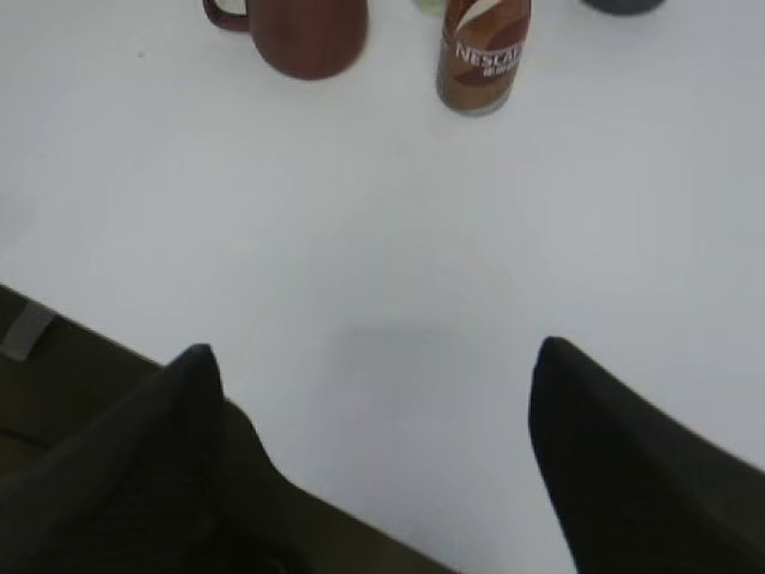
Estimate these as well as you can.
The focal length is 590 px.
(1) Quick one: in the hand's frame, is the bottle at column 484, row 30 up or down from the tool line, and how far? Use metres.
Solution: up 0.055 m
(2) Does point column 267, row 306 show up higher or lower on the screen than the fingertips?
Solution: higher
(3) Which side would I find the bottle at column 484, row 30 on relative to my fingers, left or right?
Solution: right
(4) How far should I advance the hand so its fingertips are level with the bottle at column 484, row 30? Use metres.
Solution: 0.287 m
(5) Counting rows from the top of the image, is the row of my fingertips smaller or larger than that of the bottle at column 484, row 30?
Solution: larger
